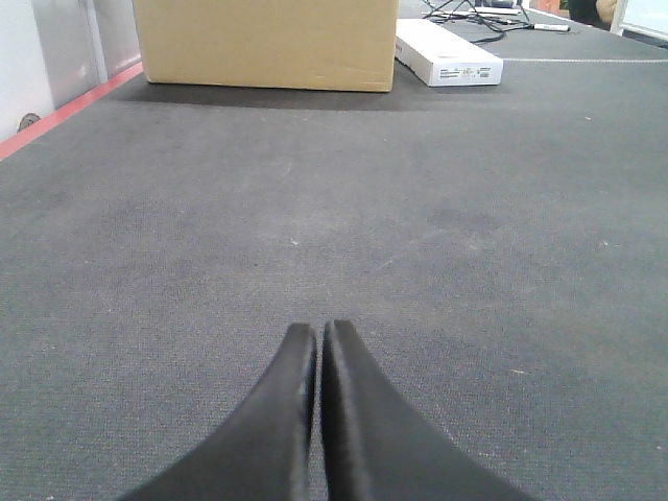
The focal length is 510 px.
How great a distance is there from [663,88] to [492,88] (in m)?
0.34

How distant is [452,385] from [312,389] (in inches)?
9.64

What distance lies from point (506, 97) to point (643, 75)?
1.313 ft

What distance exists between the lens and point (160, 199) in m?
0.55

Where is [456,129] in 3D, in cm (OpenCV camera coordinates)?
(20.0, -14.5, 77.1)

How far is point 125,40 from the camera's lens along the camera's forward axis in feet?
4.05

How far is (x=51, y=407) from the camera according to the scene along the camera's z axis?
299mm

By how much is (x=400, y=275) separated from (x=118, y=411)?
230 mm

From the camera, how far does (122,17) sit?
1.21 metres

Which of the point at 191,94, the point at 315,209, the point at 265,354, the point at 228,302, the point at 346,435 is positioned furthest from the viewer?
the point at 191,94

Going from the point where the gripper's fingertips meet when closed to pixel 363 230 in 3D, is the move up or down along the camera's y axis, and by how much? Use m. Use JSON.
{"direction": "up", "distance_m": 0.027}

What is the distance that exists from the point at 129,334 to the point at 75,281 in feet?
0.29

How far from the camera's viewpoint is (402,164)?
0.65 meters

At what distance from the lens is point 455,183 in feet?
1.94

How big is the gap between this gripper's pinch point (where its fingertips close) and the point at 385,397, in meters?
0.04

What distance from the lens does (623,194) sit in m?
0.57

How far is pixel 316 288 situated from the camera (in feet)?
1.33

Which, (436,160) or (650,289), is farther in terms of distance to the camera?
(436,160)

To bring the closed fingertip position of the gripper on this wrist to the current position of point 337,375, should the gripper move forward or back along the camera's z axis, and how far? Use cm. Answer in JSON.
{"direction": "back", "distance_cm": 2.8}

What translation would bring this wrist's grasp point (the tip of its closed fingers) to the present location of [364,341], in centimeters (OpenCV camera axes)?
(2.9, 4.8, 23.1)

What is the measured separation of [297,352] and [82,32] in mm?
1118

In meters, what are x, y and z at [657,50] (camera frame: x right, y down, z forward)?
(0.885, -0.467, 1.373)

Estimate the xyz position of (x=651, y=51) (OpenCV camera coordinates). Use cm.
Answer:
(86.2, -45.9, 135.8)

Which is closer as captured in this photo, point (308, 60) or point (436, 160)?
point (436, 160)

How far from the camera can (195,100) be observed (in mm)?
886

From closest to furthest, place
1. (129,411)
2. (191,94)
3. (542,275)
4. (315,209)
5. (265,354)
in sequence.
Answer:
(129,411), (265,354), (542,275), (315,209), (191,94)

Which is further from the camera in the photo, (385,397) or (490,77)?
(490,77)
